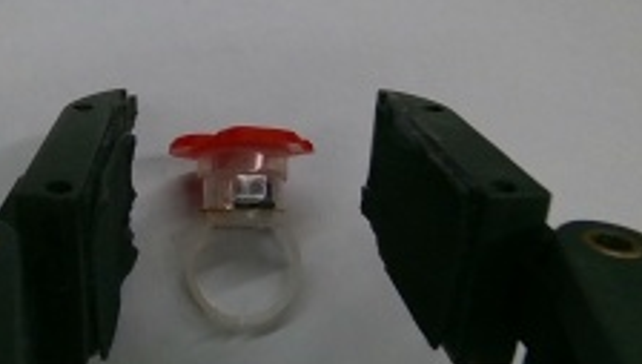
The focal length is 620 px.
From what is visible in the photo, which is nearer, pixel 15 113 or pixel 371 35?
pixel 15 113

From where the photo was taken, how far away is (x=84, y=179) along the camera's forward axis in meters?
0.071

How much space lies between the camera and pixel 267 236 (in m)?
0.117

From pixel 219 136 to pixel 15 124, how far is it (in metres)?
0.042

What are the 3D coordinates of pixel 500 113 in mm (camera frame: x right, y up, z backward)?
(40, 16, -150)

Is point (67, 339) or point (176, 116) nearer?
point (67, 339)

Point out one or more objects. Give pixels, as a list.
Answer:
- red-topped clear ring [242, 224]

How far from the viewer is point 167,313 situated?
0.342 ft

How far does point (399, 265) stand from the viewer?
0.309 feet

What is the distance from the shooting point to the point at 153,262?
0.107 metres

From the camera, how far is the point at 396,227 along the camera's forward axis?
0.095 metres

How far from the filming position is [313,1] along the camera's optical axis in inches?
5.78

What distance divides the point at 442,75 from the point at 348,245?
5.1 centimetres

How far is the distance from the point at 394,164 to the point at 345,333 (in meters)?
0.036

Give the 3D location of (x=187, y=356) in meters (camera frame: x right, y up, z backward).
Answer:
(-0.022, -0.029, -0.103)

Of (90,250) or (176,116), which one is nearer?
(90,250)

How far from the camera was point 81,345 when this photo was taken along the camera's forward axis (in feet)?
0.229

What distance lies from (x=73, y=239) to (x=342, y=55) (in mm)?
89
